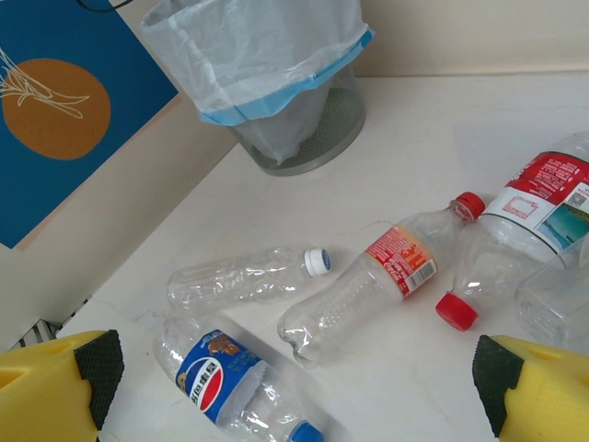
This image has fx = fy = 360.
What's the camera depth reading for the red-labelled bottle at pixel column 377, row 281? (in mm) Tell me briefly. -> The camera is 339 millimetres from the red-labelled bottle at pixel column 377, row 281.
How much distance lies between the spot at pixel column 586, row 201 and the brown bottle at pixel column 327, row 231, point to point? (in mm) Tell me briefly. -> I can't tell, because I don't see any brown bottle.
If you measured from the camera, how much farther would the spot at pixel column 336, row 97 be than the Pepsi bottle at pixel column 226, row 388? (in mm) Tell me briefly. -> The spot at pixel column 336, row 97 sits 223 millimetres further back.
